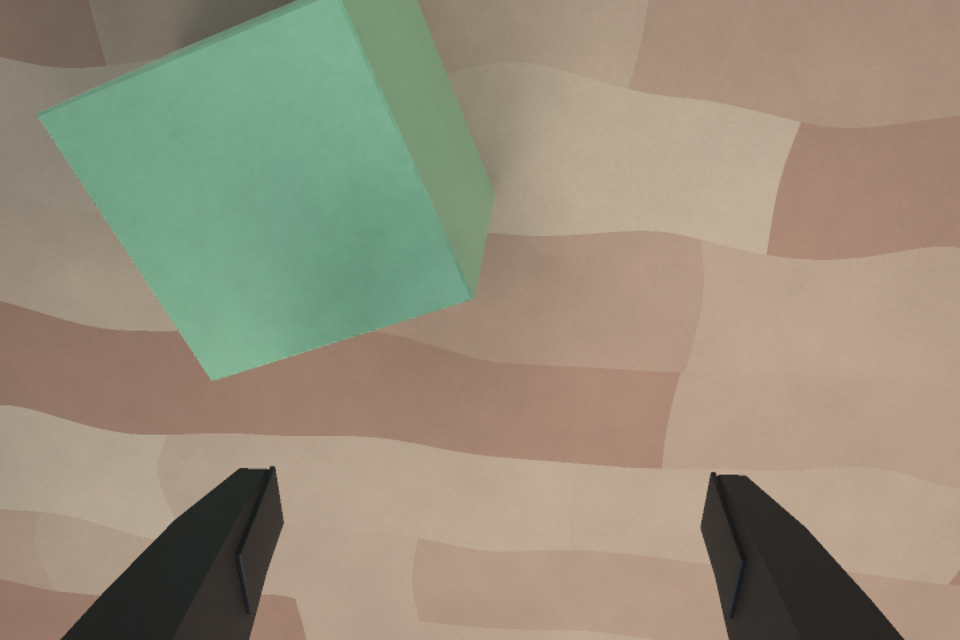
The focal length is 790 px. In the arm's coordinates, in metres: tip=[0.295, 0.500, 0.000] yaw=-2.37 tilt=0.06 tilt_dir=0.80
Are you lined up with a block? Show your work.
Block: pixel (288, 179)
Where the gripper would land: (511, 326)
Offset right in the image: about -0.030 m
Offset up in the image: about 0.048 m
Image right, in the arm's axes = (cos(yaw), sin(yaw)) = (cos(-2.37), sin(-2.37)) = (-0.717, -0.697)
Image up, in the arm's axes = (-sin(yaw), cos(yaw)) = (0.697, -0.717)
Move = offset right * image right + offset up * image up = -0.030 * (-0.717, -0.697) + 0.048 * (0.697, -0.717) = (0.055, -0.014) m
Target = tip + move = (0.295, 0.500) + (0.055, -0.014) = (0.350, 0.486) m
Length of the move = sqrt(0.055^2 + (-0.014)^2) = 0.057 m
Lined up (within 0.02 m)? 0.057 >= 0.02, so no
